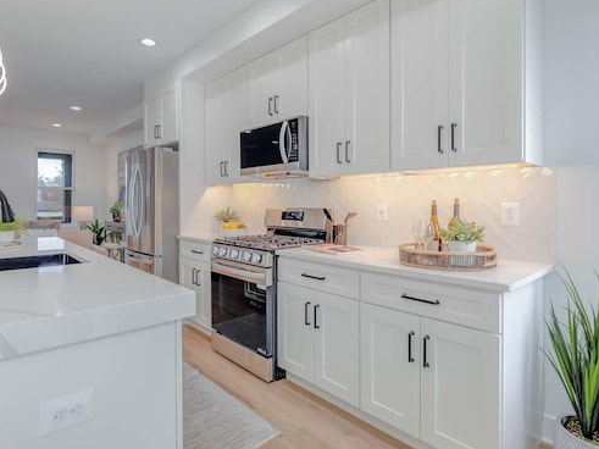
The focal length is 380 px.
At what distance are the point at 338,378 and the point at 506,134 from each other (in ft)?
5.04

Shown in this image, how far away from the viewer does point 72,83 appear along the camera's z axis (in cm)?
428

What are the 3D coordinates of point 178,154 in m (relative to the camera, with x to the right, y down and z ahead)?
(-1.21, -0.71, 3.73)

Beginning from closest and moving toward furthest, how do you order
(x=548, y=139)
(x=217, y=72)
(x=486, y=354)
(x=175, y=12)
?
(x=486, y=354), (x=548, y=139), (x=175, y=12), (x=217, y=72)

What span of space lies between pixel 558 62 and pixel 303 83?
4.93 feet

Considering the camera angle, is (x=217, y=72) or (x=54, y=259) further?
(x=217, y=72)

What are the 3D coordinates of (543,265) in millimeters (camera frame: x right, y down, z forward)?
(1207, 200, 1897)

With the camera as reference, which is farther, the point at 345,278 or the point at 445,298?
the point at 345,278

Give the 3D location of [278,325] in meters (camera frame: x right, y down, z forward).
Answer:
(-0.14, 0.67, 2.54)

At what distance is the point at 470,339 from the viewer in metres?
1.60

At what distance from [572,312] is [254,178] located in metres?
2.33

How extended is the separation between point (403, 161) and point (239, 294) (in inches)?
58.9

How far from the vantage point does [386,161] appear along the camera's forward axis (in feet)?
7.13

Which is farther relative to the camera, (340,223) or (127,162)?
(127,162)

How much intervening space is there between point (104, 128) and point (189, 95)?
12.7ft

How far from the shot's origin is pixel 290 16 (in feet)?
7.76

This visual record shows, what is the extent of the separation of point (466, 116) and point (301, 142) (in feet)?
3.72

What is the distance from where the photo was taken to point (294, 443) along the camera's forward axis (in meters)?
1.93

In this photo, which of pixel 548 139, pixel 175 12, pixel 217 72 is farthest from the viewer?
pixel 217 72

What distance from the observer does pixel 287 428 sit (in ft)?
6.72

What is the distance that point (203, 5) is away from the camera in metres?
2.62

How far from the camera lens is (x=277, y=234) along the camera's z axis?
10.7ft

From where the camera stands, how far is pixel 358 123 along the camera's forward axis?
232 centimetres
